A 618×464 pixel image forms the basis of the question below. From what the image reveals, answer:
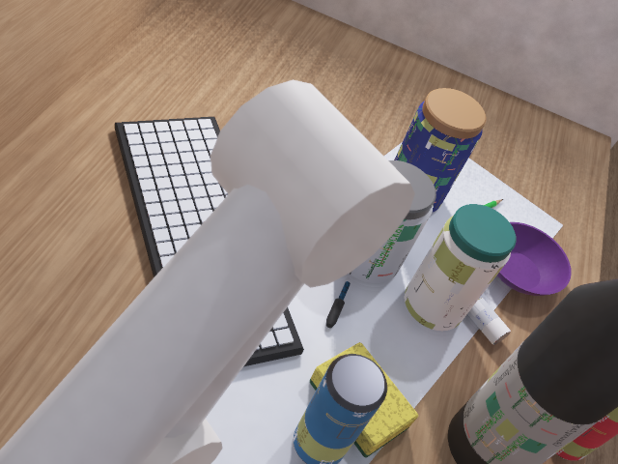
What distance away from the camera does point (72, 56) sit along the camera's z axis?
2.819 feet

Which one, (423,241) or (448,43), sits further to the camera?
(448,43)

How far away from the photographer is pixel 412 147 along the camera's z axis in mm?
821

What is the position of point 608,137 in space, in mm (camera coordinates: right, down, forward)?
(492, -155, 1109)

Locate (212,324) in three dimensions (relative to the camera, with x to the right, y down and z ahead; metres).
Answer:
(-0.046, 0.044, 0.322)

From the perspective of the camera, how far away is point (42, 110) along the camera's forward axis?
844mm

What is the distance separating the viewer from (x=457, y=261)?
0.69 metres

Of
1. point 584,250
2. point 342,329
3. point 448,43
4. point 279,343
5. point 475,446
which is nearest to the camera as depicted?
point 475,446

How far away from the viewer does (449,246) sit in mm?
687

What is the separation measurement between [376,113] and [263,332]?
2.186 feet

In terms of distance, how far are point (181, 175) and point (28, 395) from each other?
1.017 feet

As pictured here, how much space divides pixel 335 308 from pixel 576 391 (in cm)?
28.8

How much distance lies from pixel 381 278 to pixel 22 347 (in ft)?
1.28

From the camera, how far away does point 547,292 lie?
81.1 cm

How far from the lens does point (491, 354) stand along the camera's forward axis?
775 millimetres

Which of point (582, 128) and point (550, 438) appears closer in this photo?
point (550, 438)

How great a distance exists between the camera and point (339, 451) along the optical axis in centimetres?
60.9
